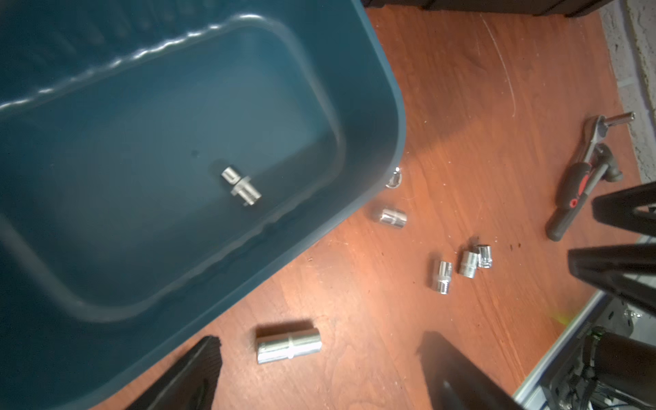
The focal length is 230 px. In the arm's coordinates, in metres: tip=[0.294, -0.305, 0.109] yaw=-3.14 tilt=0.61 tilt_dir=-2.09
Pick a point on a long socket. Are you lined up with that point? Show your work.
Long socket: at (288, 346)
Going straight down, the gripper lands at: (285, 281)
Offset right in the image ≈ 0.000 m
Offset up in the image ≈ -0.041 m
Image right, in the arm's axes = (cos(yaw), sin(yaw)) = (cos(-3.14), sin(-3.14)) = (-1.000, -0.002)
Image up, in the arm's axes = (-sin(yaw), cos(yaw)) = (0.002, -1.000)
Move = offset right × image right + offset up × image up = 0.000 × (-1.000, -0.002) + (-0.041) × (0.002, -1.000) = (0.000, 0.041) m
Target = tip + move = (0.294, -0.305) + (0.000, 0.041) = (0.294, -0.264) m
Distance to move = √(0.000² + 0.041²) = 0.041 m
Lined up (within 0.02 m)? 0.041 ≥ 0.02, so no
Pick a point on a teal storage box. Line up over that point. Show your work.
Teal storage box: at (372, 89)
Going straight down, the gripper lands at: (285, 281)
Offset right in the image ≈ 0.048 m
Offset up in the image ≈ 0.128 m
Image right, in the arm's axes = (cos(yaw), sin(yaw)) = (cos(-3.14), sin(-3.14)) = (-1.000, -0.002)
Image up, in the arm's axes = (-sin(yaw), cos(yaw)) = (0.002, -1.000)
Move = offset right × image right + offset up × image up = 0.048 × (-1.000, -0.002) + 0.128 × (0.002, -1.000) = (-0.048, -0.128) m
Target = tip + move = (0.294, -0.305) + (-0.048, -0.128) = (0.246, -0.433) m
Distance to move = √((-0.048)² + (-0.128)²) = 0.137 m
Already lined up (within 0.02 m)? 0.137 ≥ 0.02, so no
